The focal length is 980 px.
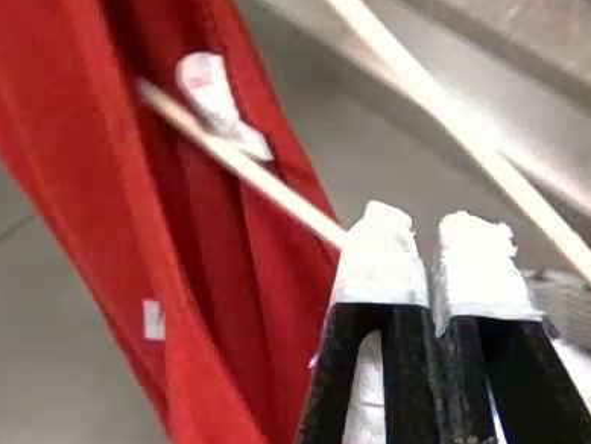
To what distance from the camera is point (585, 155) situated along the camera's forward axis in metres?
1.02

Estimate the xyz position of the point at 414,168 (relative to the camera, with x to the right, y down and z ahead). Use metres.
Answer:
(0.151, -0.066, 1.235)

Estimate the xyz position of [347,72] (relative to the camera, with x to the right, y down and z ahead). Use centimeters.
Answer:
(7.1, -19.7, 131.6)

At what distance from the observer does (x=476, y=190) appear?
1205 millimetres

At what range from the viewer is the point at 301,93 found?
4.471 feet

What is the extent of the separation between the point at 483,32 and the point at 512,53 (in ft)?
0.12

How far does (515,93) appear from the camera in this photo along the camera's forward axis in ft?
3.38

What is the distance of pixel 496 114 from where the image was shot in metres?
1.10

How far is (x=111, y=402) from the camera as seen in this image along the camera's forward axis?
1.09 meters

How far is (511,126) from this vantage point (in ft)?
3.60

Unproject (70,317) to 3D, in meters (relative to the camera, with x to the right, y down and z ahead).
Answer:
(-0.265, 0.114, 1.178)

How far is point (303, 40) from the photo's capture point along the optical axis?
135.4 cm

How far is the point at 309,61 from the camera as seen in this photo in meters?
1.38
